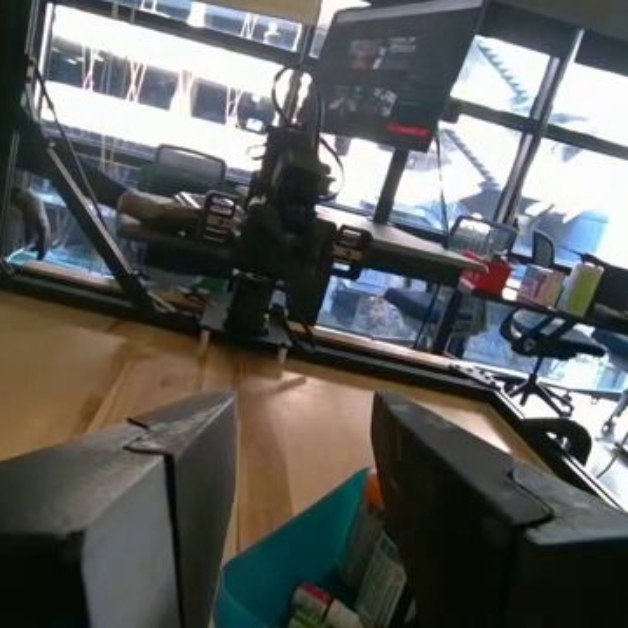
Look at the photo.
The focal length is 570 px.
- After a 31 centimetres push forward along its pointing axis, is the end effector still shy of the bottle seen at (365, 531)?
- No
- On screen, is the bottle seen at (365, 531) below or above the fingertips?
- Below
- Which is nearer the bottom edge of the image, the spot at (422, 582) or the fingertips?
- The spot at (422, 582)
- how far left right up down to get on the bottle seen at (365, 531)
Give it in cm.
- 5.8 centimetres right, 20.3 centimetres down
